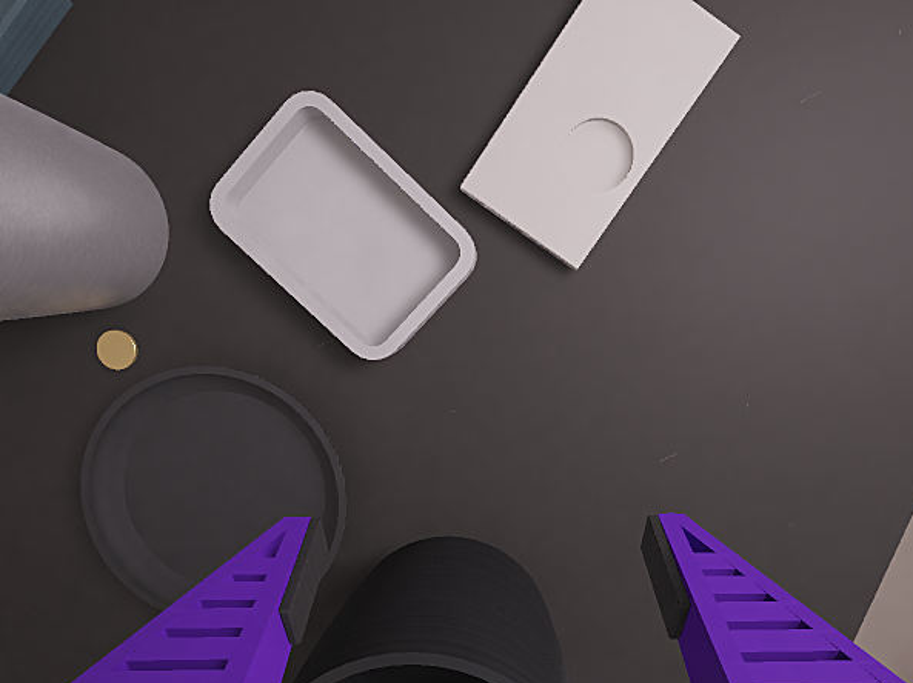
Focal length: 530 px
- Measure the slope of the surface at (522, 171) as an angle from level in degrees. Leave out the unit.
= 0
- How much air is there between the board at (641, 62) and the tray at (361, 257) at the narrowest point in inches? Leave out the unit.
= 0.5
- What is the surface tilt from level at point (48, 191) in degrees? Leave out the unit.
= 87
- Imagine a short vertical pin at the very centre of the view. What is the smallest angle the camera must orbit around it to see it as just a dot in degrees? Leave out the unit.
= 7
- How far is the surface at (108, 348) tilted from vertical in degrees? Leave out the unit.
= 90
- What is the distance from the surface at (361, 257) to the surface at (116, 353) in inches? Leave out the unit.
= 5.4
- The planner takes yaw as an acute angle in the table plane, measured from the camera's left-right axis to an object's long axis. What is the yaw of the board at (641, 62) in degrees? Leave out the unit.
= 56
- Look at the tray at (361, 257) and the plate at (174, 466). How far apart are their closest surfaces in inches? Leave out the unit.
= 1.5
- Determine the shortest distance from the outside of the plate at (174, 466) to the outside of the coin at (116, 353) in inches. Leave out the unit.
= 0.7
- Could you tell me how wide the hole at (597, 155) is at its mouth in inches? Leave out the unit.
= 1.3
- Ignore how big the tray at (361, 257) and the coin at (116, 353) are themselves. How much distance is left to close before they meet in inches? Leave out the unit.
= 3.1
